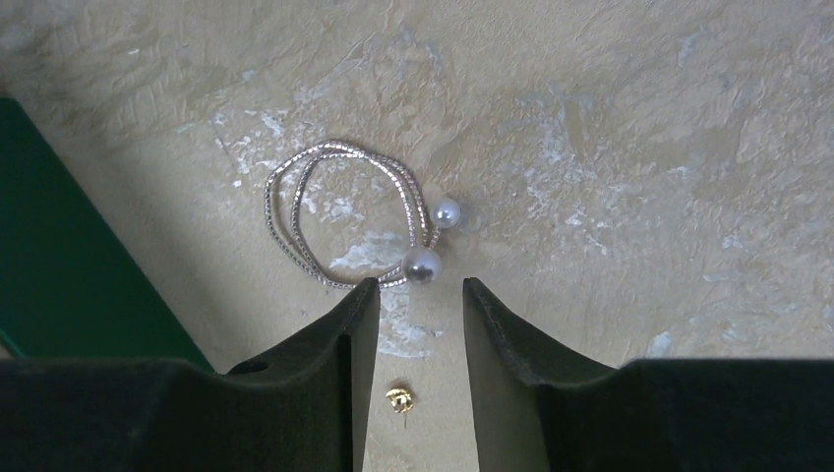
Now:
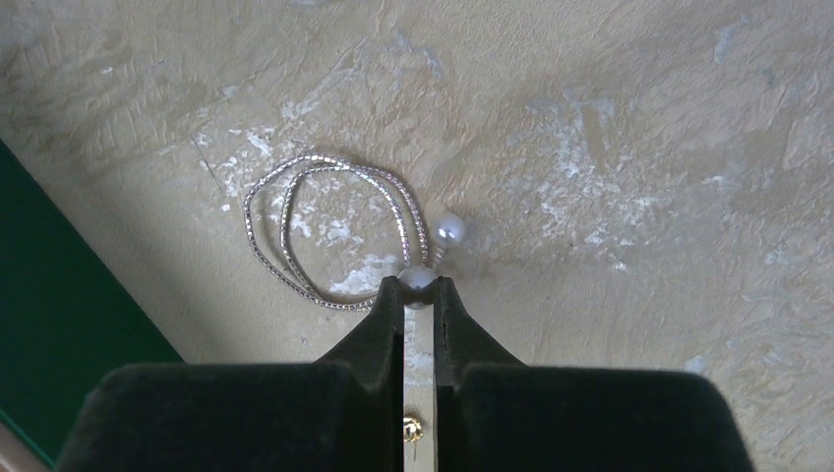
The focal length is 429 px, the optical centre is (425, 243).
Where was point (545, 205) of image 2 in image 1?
[530, 188]
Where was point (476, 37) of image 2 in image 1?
[473, 36]
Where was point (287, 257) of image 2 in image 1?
[295, 232]
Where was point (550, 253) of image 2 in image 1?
[534, 233]
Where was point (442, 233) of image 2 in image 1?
[439, 215]
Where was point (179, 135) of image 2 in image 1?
[197, 114]
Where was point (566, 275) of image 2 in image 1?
[549, 254]
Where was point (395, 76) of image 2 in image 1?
[400, 67]
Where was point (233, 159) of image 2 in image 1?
[247, 138]
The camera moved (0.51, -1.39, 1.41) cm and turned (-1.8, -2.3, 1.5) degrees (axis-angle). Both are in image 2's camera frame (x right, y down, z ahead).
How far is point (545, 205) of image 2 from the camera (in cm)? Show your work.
In image 1: (530, 188)
Lens distortion: small
Corrected for the turn = (530, 188) rotated by (1.8, 2.3, -1.5) degrees = (547, 171)
Disparity in y = 171 - 205 = -34 px
Pixels from centre = 171 - 243 = -72 px
Depth = (focal length × move down - pixels from centre × move ahead) / disparity = (429 × (-1.39) - (-72) × 1.41) / (-34) = (-596.31 - (-101.52)) / (-34) = -494.79 / (-34) = 14.6 cm
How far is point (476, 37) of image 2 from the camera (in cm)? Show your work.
In image 1: (473, 36)
Lens distortion: small
Corrected for the turn = (473, 36) rotated by (1.8, 2.3, -1.5) degrees = (486, 17)
Disparity in y = 17 - 37 = -20 px
Pixels from centre = 17 - 243 = -226 px
Depth = (focal length × move down - pixels from centre × move ahead) / disparity = (429 × (-1.39) - (-226) × 1.41) / (-20) = (-596.31 - (-318.66)) / (-20) = -277.65 / (-20) = 13.9 cm
